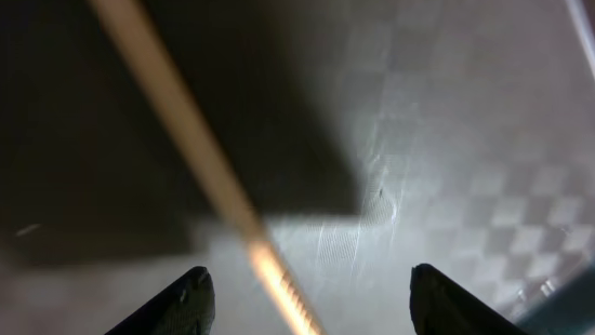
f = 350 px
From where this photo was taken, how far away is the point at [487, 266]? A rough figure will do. 13cm.
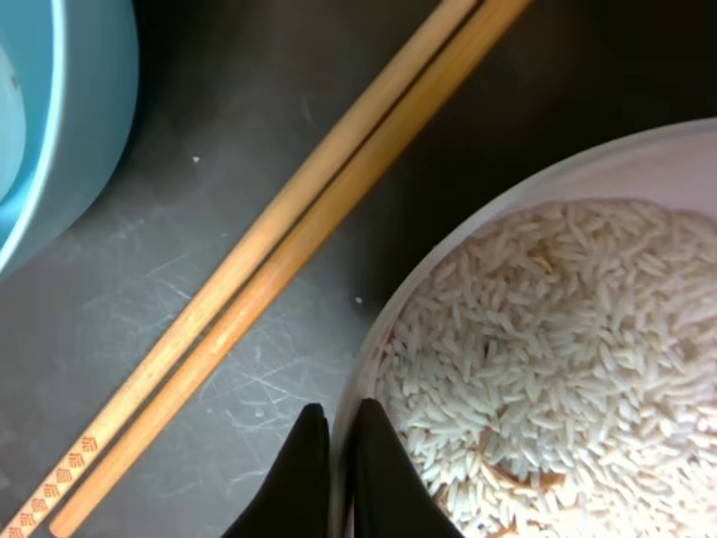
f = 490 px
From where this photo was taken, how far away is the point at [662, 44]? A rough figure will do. 11cm.
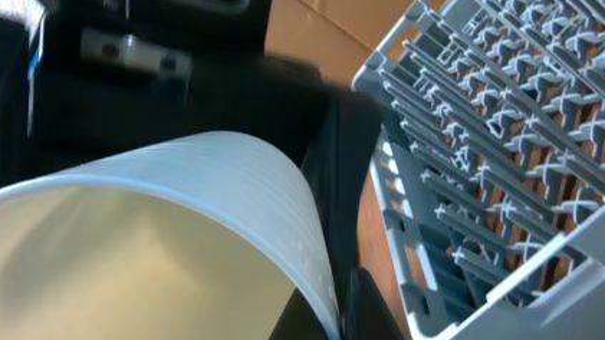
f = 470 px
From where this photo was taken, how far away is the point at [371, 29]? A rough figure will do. 86cm.
